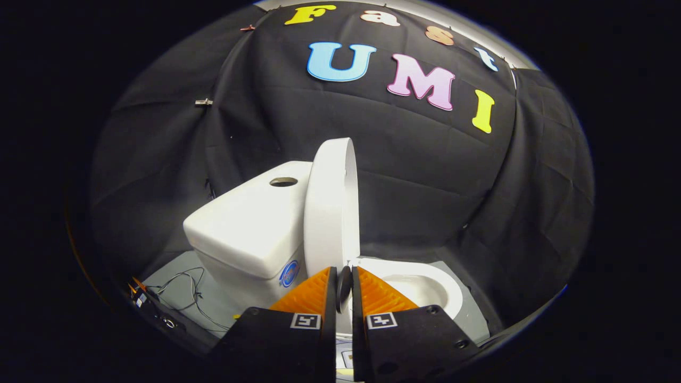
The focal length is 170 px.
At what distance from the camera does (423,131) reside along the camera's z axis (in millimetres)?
723

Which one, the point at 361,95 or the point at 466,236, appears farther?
the point at 466,236

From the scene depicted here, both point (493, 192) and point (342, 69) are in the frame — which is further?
point (493, 192)

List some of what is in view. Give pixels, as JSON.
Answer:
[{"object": "bowl", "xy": [425, 284]}, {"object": "tank", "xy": [250, 223]}, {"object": "grey floor panel", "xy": [181, 282]}]

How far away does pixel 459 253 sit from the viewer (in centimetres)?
103.9

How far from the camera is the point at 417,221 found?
0.96 metres

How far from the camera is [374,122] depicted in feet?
2.35

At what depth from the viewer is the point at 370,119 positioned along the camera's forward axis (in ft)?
2.34

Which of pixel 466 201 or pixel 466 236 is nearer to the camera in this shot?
pixel 466 201

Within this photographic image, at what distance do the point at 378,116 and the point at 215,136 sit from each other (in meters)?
0.86

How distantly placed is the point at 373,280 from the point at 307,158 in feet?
2.54

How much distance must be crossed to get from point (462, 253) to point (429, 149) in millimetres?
911

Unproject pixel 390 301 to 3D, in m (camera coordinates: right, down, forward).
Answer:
(0.027, 0.071, 0.085)

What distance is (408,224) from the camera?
0.97m

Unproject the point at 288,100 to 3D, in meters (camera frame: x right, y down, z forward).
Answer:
(-0.268, -0.528, 0.662)

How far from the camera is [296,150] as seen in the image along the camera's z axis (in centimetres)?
78.3

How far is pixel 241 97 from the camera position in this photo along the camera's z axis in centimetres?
62.9

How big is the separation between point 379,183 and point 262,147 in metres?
0.63
